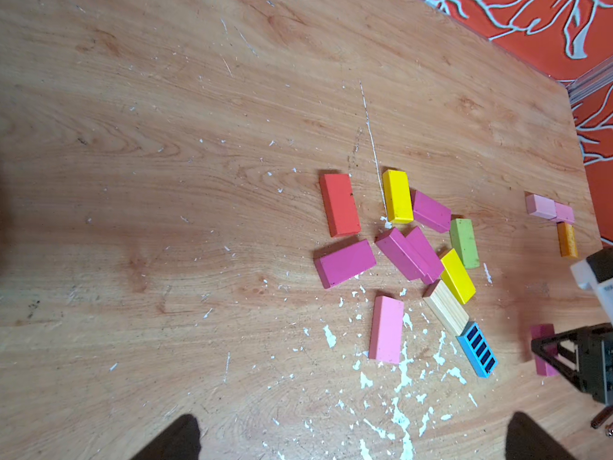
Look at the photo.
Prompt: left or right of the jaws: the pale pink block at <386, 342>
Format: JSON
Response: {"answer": "right"}

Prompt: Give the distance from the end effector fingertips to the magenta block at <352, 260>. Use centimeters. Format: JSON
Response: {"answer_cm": 21.5}

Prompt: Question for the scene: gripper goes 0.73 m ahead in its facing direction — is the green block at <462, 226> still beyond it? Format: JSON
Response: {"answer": false}

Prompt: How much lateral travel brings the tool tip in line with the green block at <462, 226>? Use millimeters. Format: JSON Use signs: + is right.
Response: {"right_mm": 143}

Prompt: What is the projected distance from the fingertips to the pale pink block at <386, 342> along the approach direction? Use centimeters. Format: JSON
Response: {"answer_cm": 17.4}

